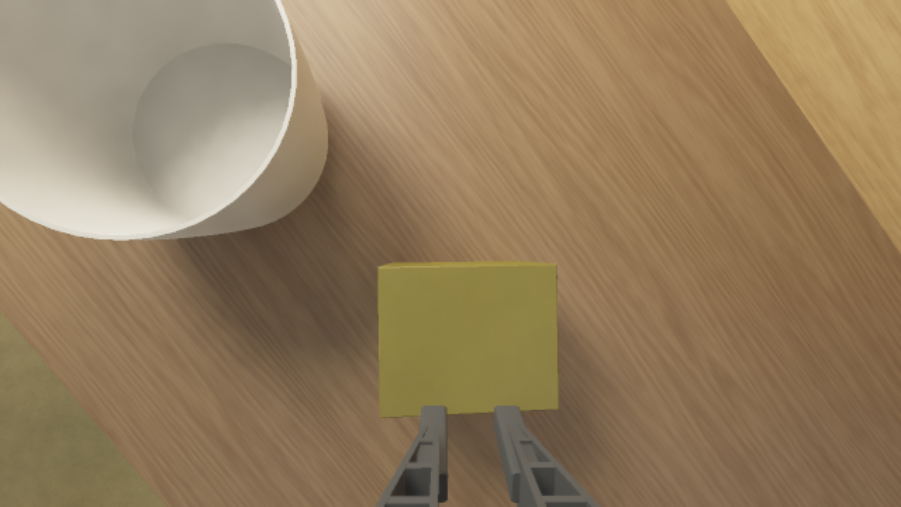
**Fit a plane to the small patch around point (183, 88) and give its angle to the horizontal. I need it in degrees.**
0°

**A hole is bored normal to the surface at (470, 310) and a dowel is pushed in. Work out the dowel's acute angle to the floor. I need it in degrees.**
90°

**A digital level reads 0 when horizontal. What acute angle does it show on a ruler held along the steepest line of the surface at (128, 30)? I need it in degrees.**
82°

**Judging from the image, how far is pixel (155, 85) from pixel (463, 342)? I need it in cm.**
32 centimeters

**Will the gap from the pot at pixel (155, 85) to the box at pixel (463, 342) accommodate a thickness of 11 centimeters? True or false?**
false

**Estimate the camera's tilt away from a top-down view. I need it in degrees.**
4°

